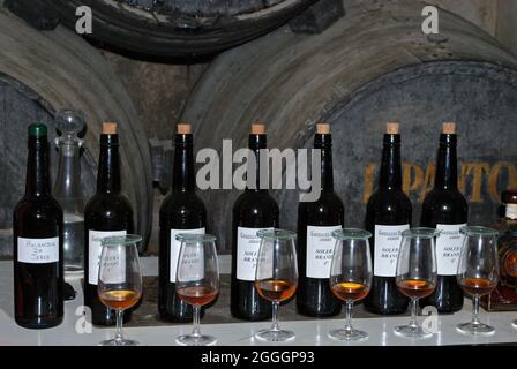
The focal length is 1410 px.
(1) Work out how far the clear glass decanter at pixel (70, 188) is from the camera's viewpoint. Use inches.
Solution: Along the camera's viewing axis, the clear glass decanter at pixel (70, 188) is 98.1 inches out.
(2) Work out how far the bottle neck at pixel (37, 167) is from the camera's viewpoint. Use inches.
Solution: Along the camera's viewing axis, the bottle neck at pixel (37, 167) is 83.1 inches out.
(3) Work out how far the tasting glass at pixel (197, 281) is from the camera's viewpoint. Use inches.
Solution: Along the camera's viewing axis, the tasting glass at pixel (197, 281) is 80.3 inches out.
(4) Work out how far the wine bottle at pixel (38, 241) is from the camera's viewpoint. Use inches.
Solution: Along the camera's viewing axis, the wine bottle at pixel (38, 241) is 82.4 inches out.
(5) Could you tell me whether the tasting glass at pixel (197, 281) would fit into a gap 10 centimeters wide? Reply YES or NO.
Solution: YES
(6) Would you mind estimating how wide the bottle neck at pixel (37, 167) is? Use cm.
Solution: The bottle neck at pixel (37, 167) has a width of 3.1 centimeters.
